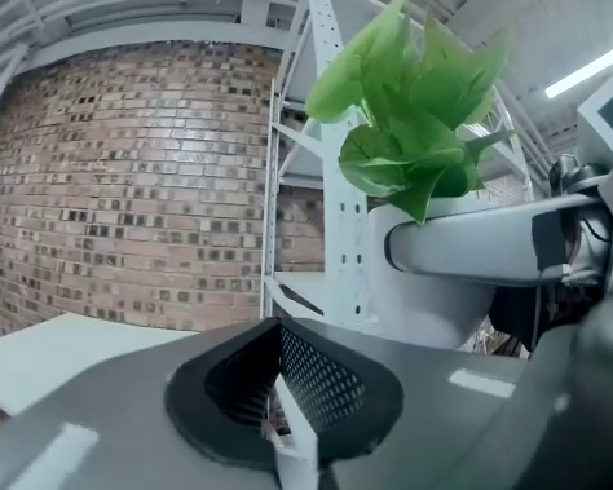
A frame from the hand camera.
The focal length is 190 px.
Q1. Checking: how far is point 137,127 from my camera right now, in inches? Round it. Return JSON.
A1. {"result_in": 24}

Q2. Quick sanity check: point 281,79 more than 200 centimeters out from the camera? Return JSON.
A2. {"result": false}

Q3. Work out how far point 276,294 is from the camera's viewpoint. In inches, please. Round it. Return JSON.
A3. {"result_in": 20}

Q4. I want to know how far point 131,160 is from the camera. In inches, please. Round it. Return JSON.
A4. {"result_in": 24}

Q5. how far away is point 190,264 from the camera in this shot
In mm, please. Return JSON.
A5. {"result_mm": 709}

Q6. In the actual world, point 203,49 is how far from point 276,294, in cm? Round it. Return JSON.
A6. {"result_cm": 137}

